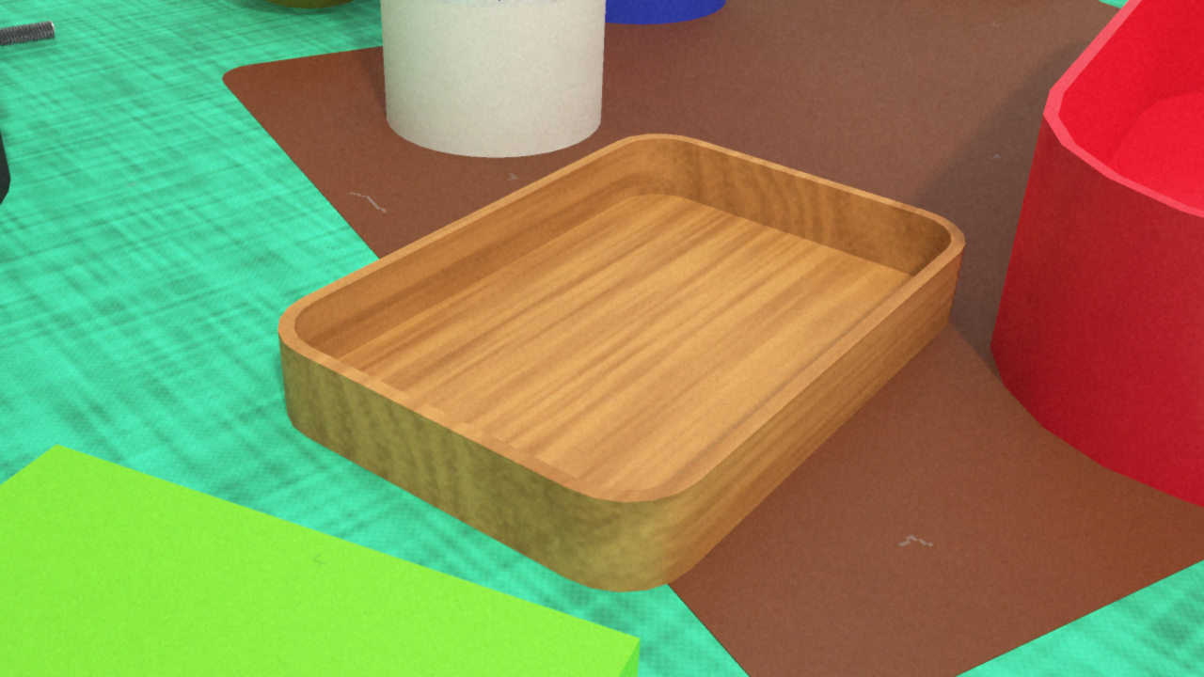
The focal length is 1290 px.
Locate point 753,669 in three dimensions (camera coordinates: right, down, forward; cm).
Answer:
(2.2, 4.8, 18.5)

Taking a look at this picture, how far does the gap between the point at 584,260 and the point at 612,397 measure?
53 mm

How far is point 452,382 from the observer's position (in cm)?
24.0

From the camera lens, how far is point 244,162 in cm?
32.9

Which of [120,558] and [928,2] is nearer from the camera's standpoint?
[120,558]

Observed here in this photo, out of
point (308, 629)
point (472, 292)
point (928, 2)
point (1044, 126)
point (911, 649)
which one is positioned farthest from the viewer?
point (928, 2)

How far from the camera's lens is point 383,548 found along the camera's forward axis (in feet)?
0.672

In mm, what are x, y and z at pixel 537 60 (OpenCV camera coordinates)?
(-16, -70, 326)

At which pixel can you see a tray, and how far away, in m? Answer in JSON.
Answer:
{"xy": [621, 350], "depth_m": 0.252}

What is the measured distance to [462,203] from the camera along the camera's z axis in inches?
12.31

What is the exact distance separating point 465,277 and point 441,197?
0.169 feet

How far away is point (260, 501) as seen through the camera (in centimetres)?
21.4

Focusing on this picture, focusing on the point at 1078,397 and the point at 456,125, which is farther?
the point at 456,125

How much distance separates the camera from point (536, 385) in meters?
0.240

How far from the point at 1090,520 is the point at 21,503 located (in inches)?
6.49

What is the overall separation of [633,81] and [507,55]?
7.5 cm

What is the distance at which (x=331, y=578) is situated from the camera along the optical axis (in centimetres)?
13.5

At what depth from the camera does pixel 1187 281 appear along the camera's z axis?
208mm
